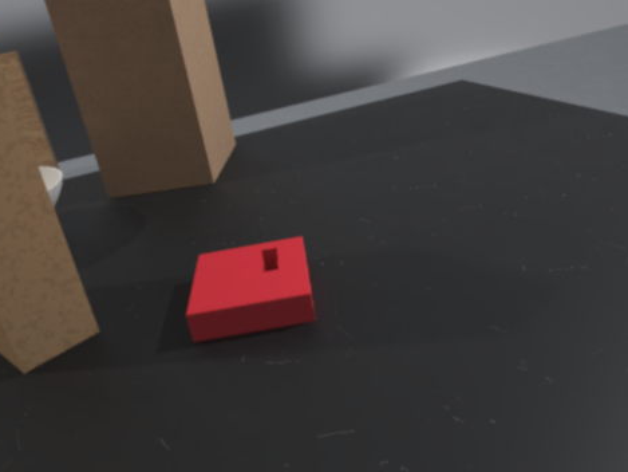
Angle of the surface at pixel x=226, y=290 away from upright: 90 deg
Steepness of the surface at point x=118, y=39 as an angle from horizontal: 90 deg
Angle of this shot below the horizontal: 24 deg
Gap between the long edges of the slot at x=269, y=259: 1.0 centimetres
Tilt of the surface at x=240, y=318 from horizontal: 90 deg
